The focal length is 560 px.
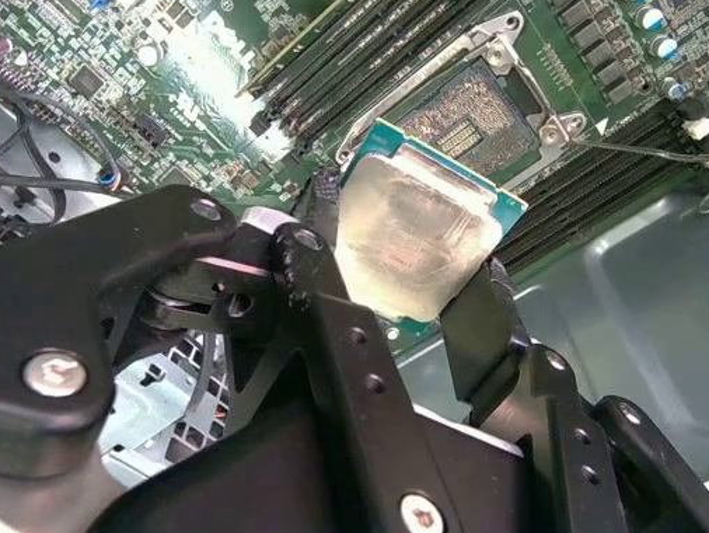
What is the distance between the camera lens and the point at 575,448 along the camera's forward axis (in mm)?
89

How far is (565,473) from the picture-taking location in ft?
0.268

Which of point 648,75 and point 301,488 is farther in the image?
point 648,75

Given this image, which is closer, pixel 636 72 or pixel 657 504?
pixel 657 504

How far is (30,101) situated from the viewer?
0.260 m

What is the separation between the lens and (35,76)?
25.5 centimetres

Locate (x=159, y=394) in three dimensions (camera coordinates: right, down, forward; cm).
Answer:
(-8.8, 5.8, 25.1)

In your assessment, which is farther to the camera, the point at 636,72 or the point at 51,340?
the point at 636,72

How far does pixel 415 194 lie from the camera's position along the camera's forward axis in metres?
0.136

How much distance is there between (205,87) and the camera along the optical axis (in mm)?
255

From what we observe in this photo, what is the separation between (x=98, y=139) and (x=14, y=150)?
5.4cm

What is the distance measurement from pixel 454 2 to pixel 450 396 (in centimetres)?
18.6

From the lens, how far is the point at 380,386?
8.0cm

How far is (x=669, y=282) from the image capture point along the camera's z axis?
0.807ft

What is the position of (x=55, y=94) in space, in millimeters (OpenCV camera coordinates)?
(-138, -79, 259)

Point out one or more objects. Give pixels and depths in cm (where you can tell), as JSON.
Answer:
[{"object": "thin locking lever", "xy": [649, 153]}, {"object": "cpu", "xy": [414, 234], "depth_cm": 14.1}]

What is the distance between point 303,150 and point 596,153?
0.140 meters

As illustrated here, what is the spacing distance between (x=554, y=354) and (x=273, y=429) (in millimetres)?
70
